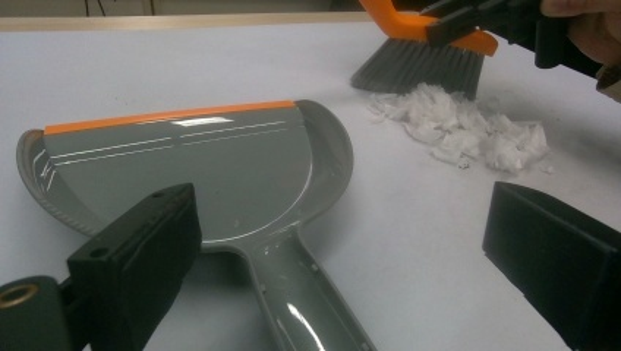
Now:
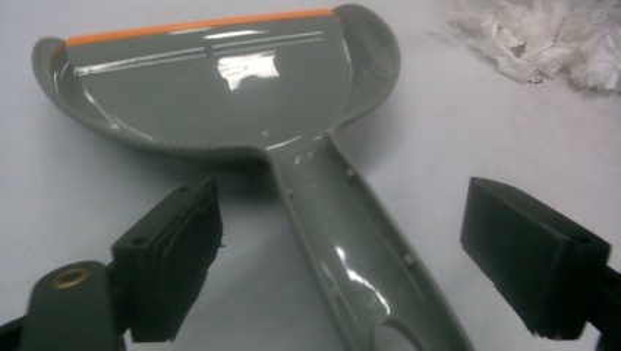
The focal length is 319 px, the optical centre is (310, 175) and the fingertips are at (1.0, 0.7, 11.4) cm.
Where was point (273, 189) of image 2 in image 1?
[244, 276]
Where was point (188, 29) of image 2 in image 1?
[160, 119]
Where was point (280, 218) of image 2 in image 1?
[251, 305]
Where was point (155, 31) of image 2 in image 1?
[130, 121]
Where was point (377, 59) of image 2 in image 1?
[334, 150]
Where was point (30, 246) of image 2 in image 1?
out of view
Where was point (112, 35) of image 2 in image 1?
[87, 124]
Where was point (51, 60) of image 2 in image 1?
[30, 149]
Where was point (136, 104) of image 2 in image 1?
[109, 193]
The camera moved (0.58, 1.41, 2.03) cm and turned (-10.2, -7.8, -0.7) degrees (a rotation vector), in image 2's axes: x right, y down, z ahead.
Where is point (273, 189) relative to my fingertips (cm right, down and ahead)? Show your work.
Match in image 1: (244, 276)
Lens distortion: small
Without the rotation = (244, 276) rotated by (10.2, 7.8, 0.7) degrees = (289, 214)
Parallax in y = 214 - 189 = 25 px
Pixels from centre = 214 - 175 = 39 px
Depth = (focal length · move down - pixels from centre · move ahead) / parallax = (319 · 1.41 - 39 · 2.03) / 25 = (449.79 - 79.17) / 25 = 370.62 / 25 = 14.8 cm
Right of the camera = (x - centre x) · depth / focal length = (273 - 310) · 14.8 / 319 = -1.7 cm
Down from the camera = (y - centre y) · depth / focal length = (189 - 175) · 14.8 / 319 = 0.6 cm
From the fingertips = (right, down, depth) - fingertips = (-1.7, 0.6, 14.8) - (1.0, 0.7, 11.4) = (-2.7, -0.1, 3.4) cm
Is that point where the fingertips would close? no
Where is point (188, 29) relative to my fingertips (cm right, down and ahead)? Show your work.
Match in image 1: (160, 119)
Lens distortion: small
Without the rotation = (160, 119) rotated by (10.2, 7.8, 0.7) degrees = (206, 61)
Parallax in y = 61 - 29 = 32 px
Pixels from centre = 61 - 175 = -114 px
Depth = (focal length · move down - pixels from centre · move ahead) / parallax = (319 · 1.41 - (-114) · 2.03) / 32 = (449.79 - (-231.42)) / 32 = 681.21 / 32 = 21.3 cm
Right of the camera ≈ -8.3 cm
Down from the camera ≈ -9.8 cm
From the fingertips = (right, down, depth) - fingertips = (-8.3, -9.8, 21.3) - (1.0, 0.7, 11.4) = (-9.3, -10.5, 9.9) cm
Is that point where the fingertips would close? no
